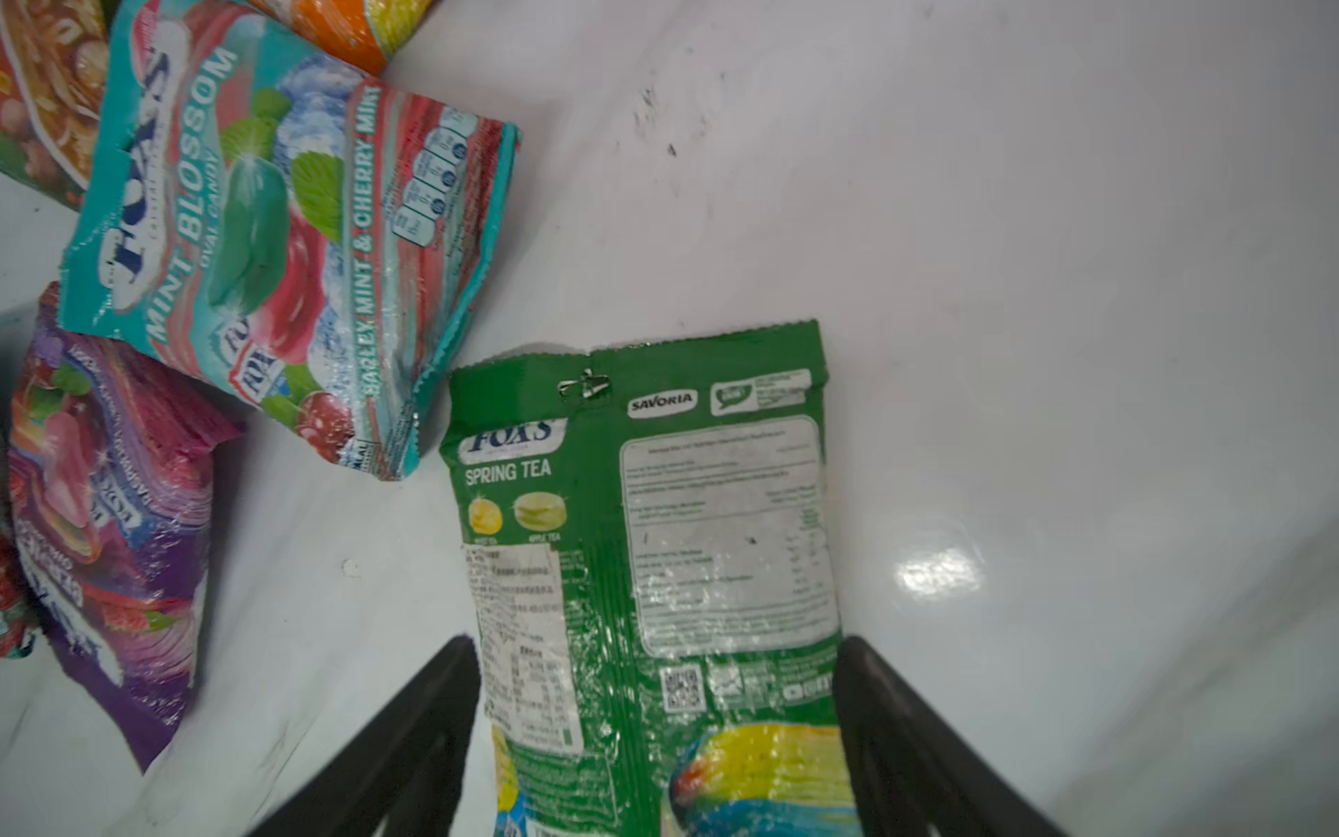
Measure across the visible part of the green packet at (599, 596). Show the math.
Real size ≈ 11.5 cm
Endpoints: (474, 606), (833, 579)
Apparent size = √((833 - 474)² + (606 - 579)²) = 360 px
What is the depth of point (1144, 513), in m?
0.128
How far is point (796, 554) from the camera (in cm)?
12.8
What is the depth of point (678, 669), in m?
0.132
